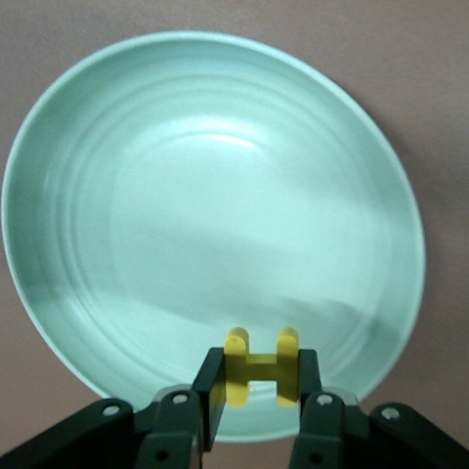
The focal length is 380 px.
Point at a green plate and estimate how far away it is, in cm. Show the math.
Pixel: (86, 148)
Edges: (2, 225), (417, 209)
Apparent span = sqrt((417 - 2)**2 + (225 - 209)**2) = 415 px
True span ~ 19.2 cm
Distance = focal length * true span / apparent span = 380 * 19.2 / 415 = 17.6 cm
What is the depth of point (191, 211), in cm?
19.2
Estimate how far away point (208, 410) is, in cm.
12.5
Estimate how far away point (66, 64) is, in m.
0.18
